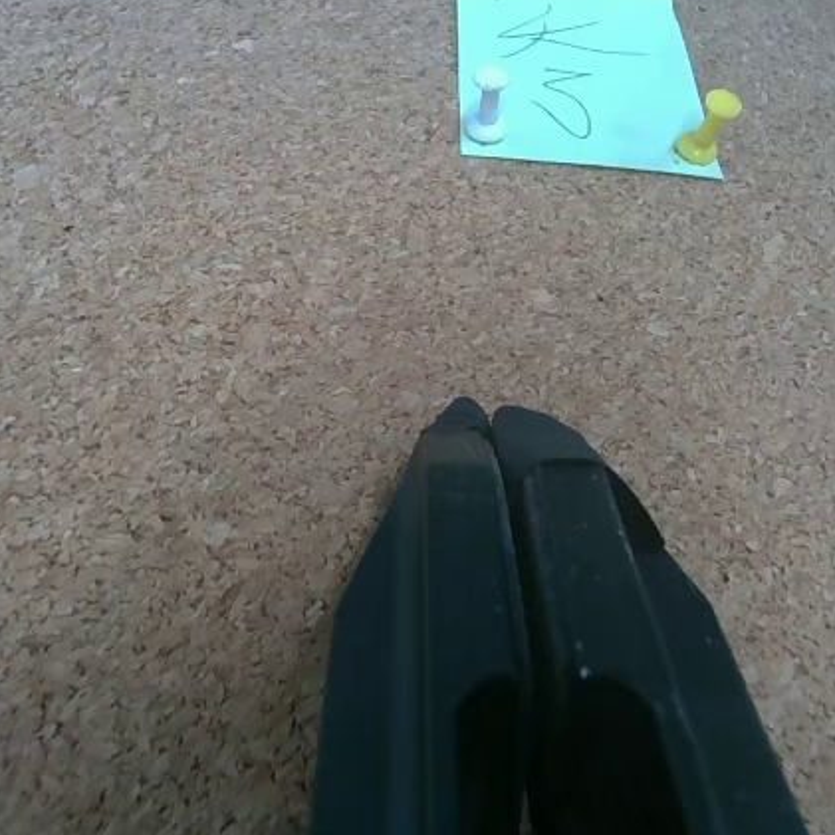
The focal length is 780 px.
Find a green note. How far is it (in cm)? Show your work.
Pixel: (568, 6)
Edge pixels: (458, 34), (687, 55)
Size in the image = √((687 − 458)² + (55 − 34)²) = 230 px
True size ≈ 5.2 cm
Depth = focal length × true size ÷ size in the image = 780 × 5.2 ÷ 230 = 17.6 cm
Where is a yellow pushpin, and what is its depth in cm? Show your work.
Pixel: (695, 145)
Edge pixels: (690, 159), (733, 93)
Size in the image = √((733 − 690)² + (159 − 93)²) = 79 px
True size ≈ 1.4 cm
Depth = focal length × true size ÷ size in the image = 780 × 1.4 ÷ 79 = 13.8 cm
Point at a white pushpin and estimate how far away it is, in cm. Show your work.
Pixel: (482, 123)
Edge pixels: (486, 143), (489, 66)
Size in the image = √((489 − 486)² + (143 − 66)²) = 77 px
True size ≈ 1.4 cm
Depth = focal length × true size ÷ size in the image = 780 × 1.4 ÷ 77 = 14.2 cm
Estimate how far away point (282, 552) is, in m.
0.095
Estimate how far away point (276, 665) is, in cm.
8.7
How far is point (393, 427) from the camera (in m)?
0.107
